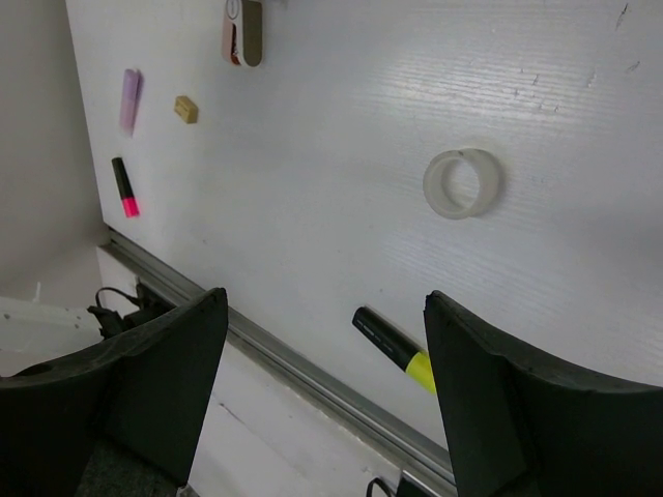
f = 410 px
- Quick sanity check: the point at (x=47, y=379) more than 1 inch out from the camera? (yes/no)
- Yes.
- What's the distance from my viewpoint to the point at (x=66, y=434)?
- Somewhere near 2.5 inches.
- Estimate the distance between the camera and the point at (x=517, y=104).
- The camera is 10.6 inches from the point at (x=517, y=104).
- Distance of the point at (x=136, y=432) from the lens?
- Looks like 3.4 inches.
- Does the point at (x=564, y=28) appear deeper in the image than the point at (x=415, y=406)? (yes/no)
- No.
